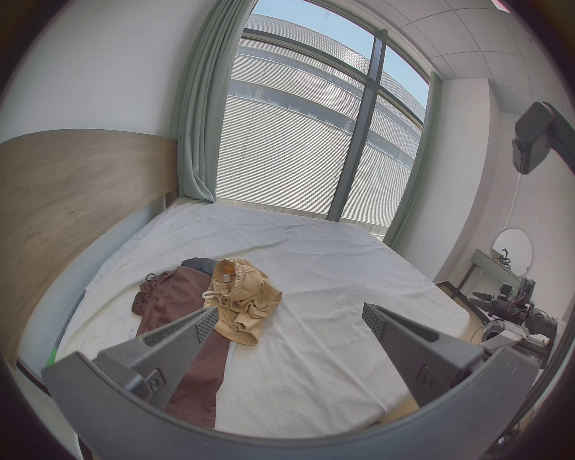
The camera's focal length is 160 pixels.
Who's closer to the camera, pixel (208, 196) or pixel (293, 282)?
pixel (293, 282)
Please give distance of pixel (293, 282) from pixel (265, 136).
approximately 122.0 centimeters
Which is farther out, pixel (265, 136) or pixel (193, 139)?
pixel (265, 136)
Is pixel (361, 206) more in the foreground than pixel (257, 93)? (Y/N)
N
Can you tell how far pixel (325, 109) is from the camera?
approximately 125.7 centimeters
